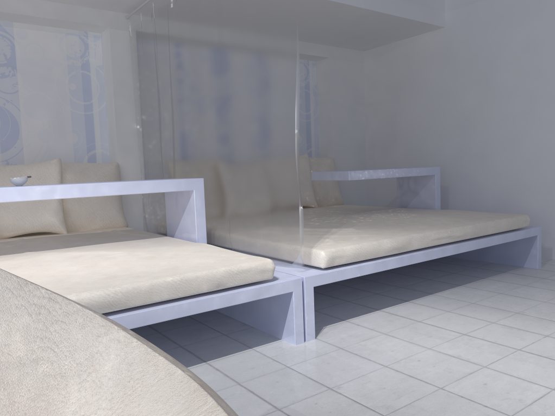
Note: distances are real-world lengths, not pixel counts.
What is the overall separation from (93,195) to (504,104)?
3296 mm

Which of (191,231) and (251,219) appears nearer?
(251,219)

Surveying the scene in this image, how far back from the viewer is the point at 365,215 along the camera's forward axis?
143 inches

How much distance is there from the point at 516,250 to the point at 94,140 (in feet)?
10.8

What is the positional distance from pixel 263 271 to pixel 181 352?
1.70 feet

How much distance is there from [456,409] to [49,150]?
3211mm

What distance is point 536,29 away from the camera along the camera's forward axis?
3.72 meters

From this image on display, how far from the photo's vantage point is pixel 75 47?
3638mm

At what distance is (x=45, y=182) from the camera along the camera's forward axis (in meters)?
3.23

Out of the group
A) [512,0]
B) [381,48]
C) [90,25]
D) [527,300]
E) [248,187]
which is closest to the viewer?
[248,187]

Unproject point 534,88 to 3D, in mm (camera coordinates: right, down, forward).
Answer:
(2007, -933, 3769)

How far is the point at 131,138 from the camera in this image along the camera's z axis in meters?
3.72

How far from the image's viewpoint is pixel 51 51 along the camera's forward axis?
354cm

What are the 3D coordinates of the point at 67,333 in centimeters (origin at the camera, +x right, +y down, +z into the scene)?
(-36, 21, 82)

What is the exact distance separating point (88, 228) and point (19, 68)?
4.08 feet

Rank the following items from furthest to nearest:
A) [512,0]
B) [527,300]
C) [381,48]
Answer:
[381,48] > [512,0] > [527,300]

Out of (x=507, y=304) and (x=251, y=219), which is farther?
(x=507, y=304)

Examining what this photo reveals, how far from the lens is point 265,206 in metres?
2.36

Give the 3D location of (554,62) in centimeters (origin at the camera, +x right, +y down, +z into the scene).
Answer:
(209, -110, 364)

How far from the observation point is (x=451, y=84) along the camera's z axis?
434cm

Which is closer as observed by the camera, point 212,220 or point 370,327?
point 370,327

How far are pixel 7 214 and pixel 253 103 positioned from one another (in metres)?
1.86

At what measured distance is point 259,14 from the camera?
2259mm
